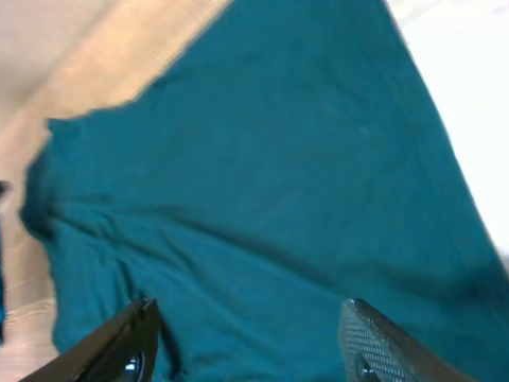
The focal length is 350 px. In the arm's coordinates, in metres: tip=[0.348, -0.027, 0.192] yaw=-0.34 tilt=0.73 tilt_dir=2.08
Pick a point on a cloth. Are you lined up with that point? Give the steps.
Cloth: pixel (252, 197)
Going straight down, the gripper lands at: (397, 242)
Error right in the picture ~ -0.135 m
Error up in the picture ~ 0.033 m
Picture right, in the arm's axes = (cos(yaw), sin(yaw)) = (cos(-0.34), sin(-0.34)) = (0.943, -0.333)
Picture up, in the arm's axes = (-sin(yaw), cos(yaw)) = (0.333, 0.943)
Move = error right * picture right + error up * picture up = -0.135 * (0.943, -0.333) + 0.033 * (0.333, 0.943) = (-0.116, 0.076) m
Target = tip + move = (0.348, -0.027) + (-0.116, 0.076) = (0.232, 0.049) m
Length of the move = sqrt((-0.116)**2 + 0.076**2) = 0.139 m
Lined up (within 0.02 m)? 0.139 >= 0.02, so no
